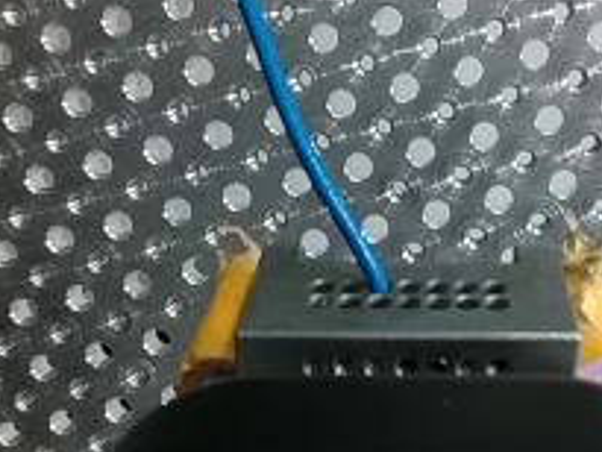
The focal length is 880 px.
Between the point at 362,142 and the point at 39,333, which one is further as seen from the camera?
the point at 39,333

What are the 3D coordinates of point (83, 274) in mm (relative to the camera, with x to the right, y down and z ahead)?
(-71, 16, 299)

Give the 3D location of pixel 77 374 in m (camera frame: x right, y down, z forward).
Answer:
(-0.074, 0.050, 0.308)

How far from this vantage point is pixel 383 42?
0.862 ft

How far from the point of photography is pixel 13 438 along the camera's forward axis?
320 mm

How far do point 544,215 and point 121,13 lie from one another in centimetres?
14.3

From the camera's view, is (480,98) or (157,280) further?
(157,280)

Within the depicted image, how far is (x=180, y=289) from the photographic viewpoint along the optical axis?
29.3cm

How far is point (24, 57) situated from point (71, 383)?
0.108 m

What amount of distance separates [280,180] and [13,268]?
9.5 cm

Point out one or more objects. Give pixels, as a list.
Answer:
- black connector (403,312)
- blue cable (286,104)

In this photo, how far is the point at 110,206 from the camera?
0.960ft

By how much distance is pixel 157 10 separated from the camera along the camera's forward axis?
0.276 meters

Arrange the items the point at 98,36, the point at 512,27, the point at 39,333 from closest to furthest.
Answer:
the point at 512,27 → the point at 98,36 → the point at 39,333

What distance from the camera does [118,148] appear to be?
0.288m

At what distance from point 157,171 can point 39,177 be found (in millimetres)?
39

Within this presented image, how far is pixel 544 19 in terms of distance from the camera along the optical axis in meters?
0.251

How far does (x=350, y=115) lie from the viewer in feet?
0.885
